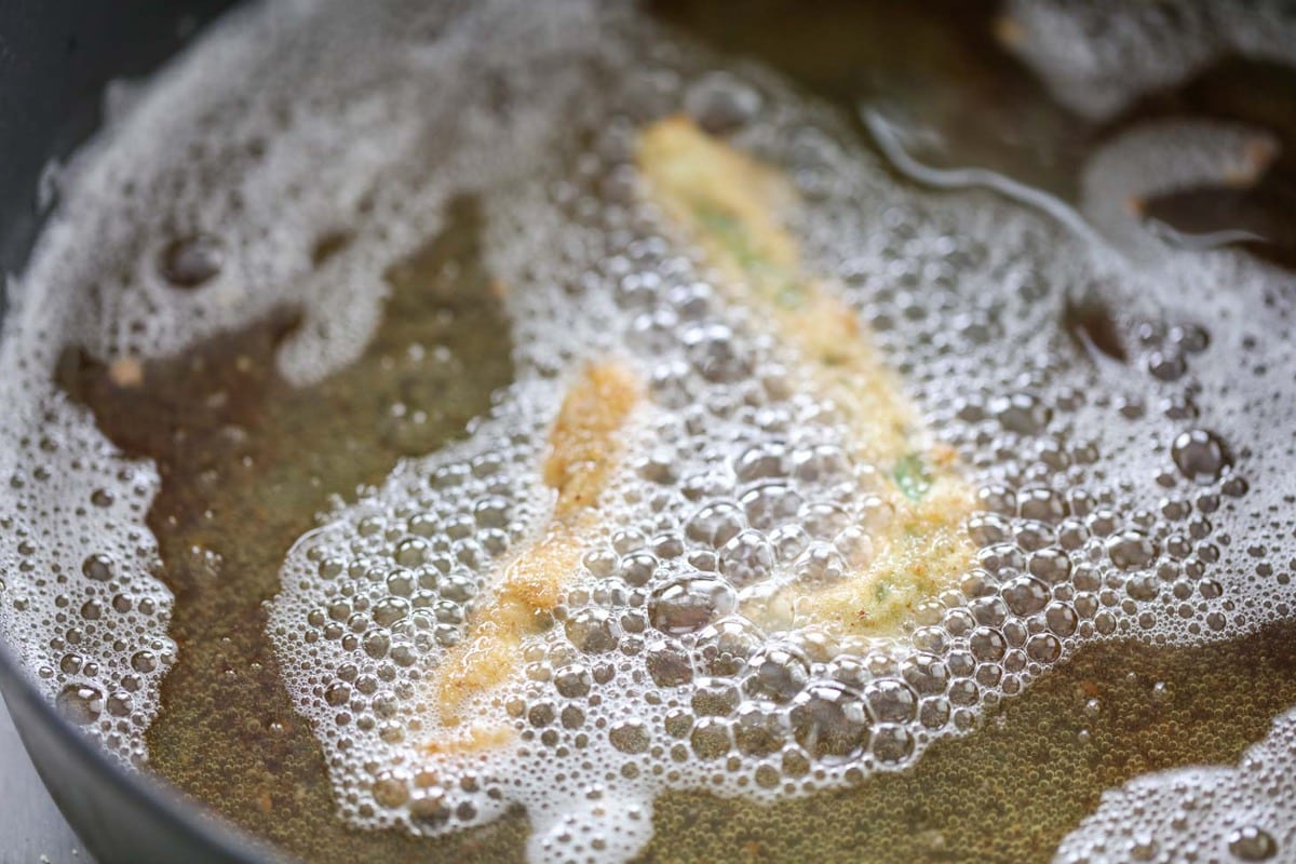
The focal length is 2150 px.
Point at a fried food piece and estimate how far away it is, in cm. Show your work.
Location: (831, 369)
Edge pixels: (683, 117), (920, 598)
Size in pixels = √((920 - 683)² + (598 - 117)²) = 536 px
Real size ≈ 7.5 cm
Depth = focal length · real size / size in pixels = 2150 · 7.5 / 536 = 30.1 cm
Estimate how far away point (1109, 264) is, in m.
0.311
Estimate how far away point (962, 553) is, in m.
0.280
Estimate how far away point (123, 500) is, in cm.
28.6
